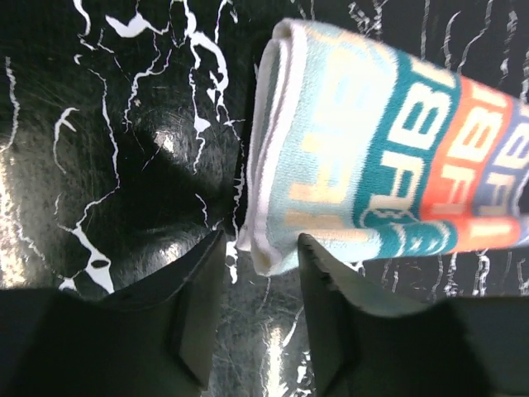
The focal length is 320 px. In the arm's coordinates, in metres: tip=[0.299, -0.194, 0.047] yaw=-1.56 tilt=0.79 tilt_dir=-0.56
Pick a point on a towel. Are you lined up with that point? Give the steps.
Towel: at (384, 155)
Going straight down, the gripper lands at: (245, 232)
Gap right in the picture ≈ 0.089 m
Gap up in the picture ≈ 0.037 m
Picture right, in the arm's axes = (cos(yaw), sin(yaw)) = (cos(-1.56), sin(-1.56)) = (0.011, -1.000)
Picture up, in the arm's axes = (-sin(yaw), cos(yaw)) = (1.000, 0.011)
Move = gap right × picture right + gap up × picture up = 0.089 × (0.011, -1.000) + 0.037 × (1.000, 0.011) = (0.038, -0.089) m
Goal = tip + move = (0.299, -0.194) + (0.038, -0.089) = (0.337, -0.283) m
Distance to move = √(0.038² + (-0.089)²) = 0.097 m
Lined up (within 0.02 m)? 0.097 ≥ 0.02, so no
